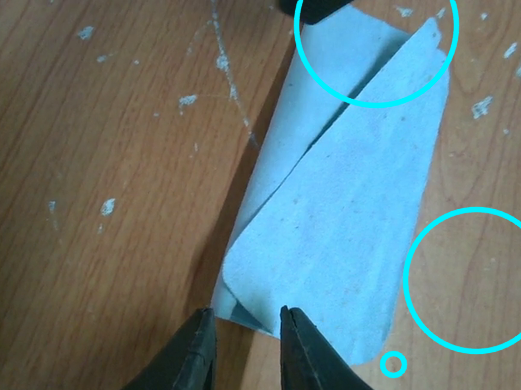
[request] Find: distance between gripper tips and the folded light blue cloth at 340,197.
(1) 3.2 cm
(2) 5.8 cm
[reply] (2)
